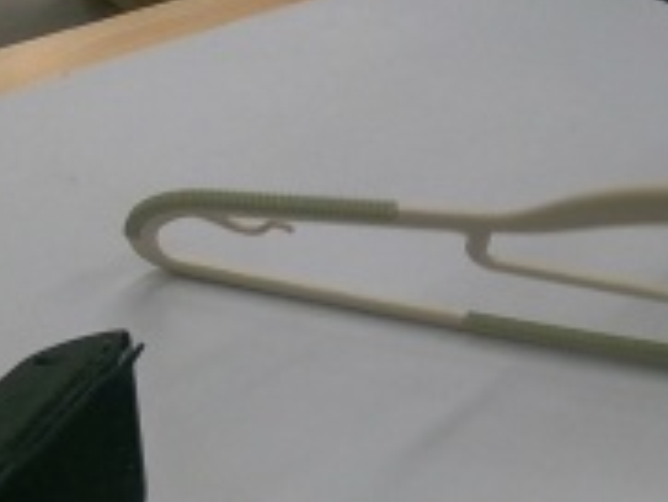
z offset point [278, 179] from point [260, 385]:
106 mm
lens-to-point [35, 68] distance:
518 mm
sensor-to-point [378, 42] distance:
516 mm
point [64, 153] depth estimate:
408 mm
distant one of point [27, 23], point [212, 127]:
point [27, 23]
